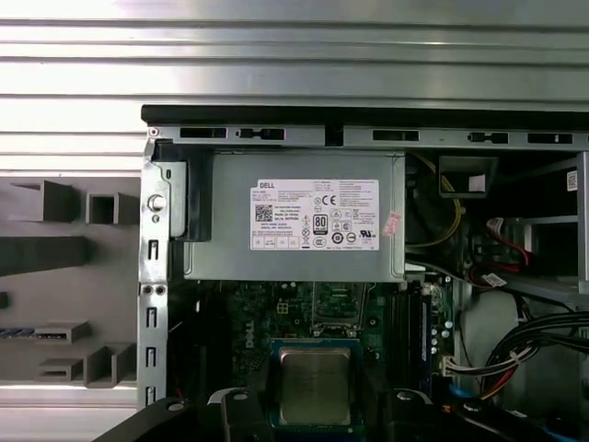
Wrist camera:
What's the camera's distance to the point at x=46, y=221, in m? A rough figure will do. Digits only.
0.34
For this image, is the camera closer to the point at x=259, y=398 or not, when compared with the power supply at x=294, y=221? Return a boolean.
True
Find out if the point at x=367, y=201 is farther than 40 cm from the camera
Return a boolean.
False
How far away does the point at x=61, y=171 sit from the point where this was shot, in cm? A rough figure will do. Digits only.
38
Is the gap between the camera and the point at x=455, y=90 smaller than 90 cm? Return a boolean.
True
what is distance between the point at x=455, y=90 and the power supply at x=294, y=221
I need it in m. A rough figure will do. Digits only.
0.27
